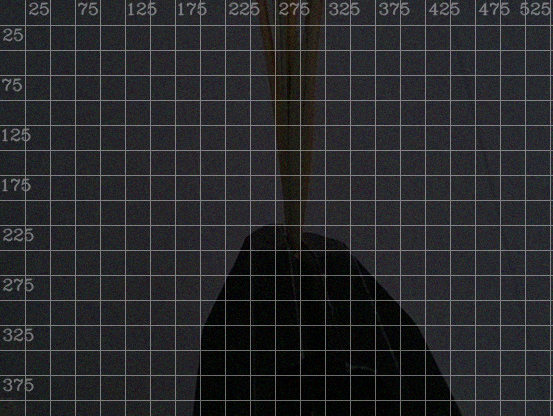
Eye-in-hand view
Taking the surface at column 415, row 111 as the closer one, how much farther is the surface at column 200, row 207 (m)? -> 0.107m
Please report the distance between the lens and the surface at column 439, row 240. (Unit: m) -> 0.598m
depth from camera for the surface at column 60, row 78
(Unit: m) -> 0.755m
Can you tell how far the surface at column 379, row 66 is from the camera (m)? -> 0.590m
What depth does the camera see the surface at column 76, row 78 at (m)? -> 0.744m
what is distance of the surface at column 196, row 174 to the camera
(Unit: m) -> 0.688m
